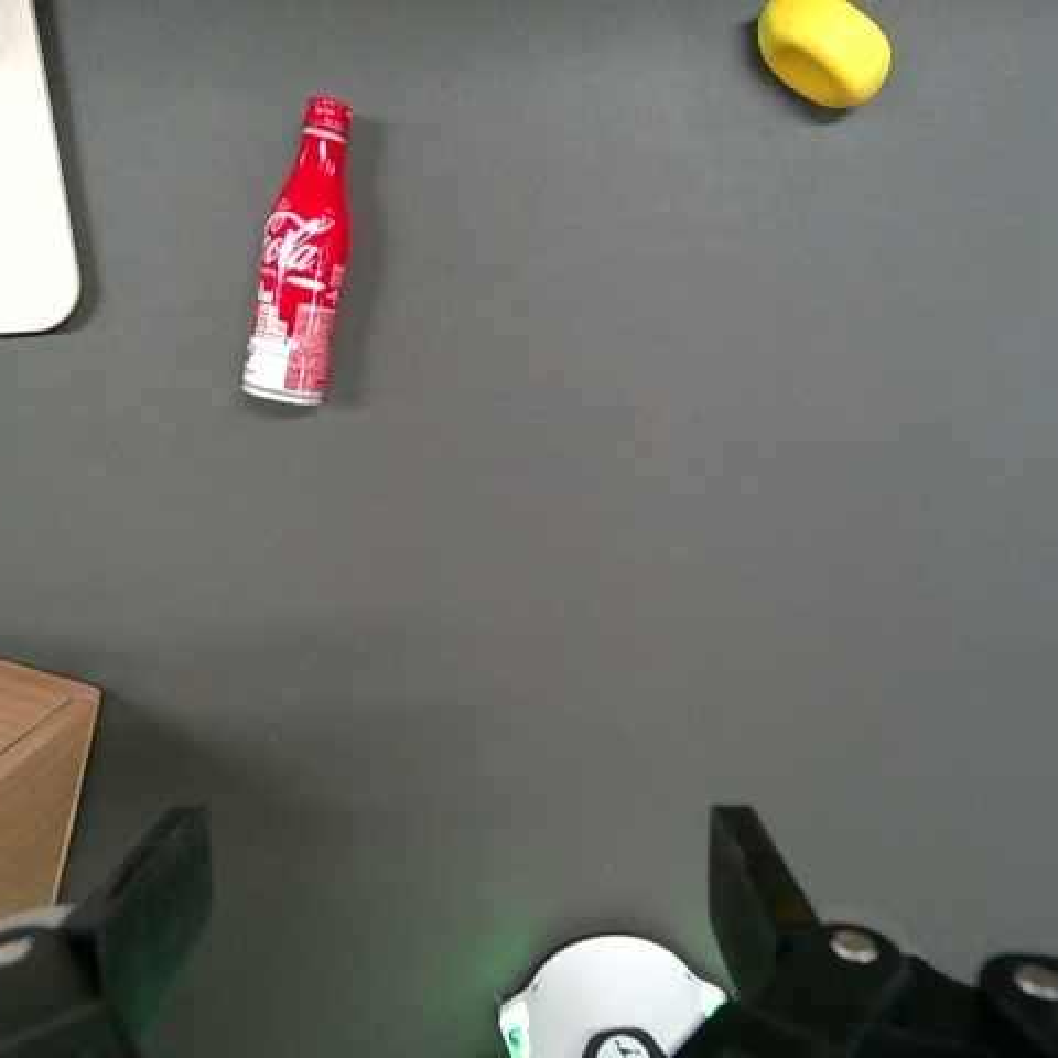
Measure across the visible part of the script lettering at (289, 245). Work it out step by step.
Actual size: about 3.5 cm
Endpoints: (265, 242), (322, 251)
Size in the image = sqrt((322 - 265)^2 + (251 - 242)^2) = 58 px
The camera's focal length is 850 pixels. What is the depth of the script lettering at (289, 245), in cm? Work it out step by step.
Distance = focal length * actual size / size in the image = 850 * 3.5 / 58 = 51.3 cm
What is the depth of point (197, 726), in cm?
64.3
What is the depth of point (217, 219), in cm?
56.1
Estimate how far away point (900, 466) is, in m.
0.598
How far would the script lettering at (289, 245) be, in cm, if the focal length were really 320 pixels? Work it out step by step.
Distance = focal length * actual size / size in the image = 320 * 3.5 / 58 = 19.3 cm
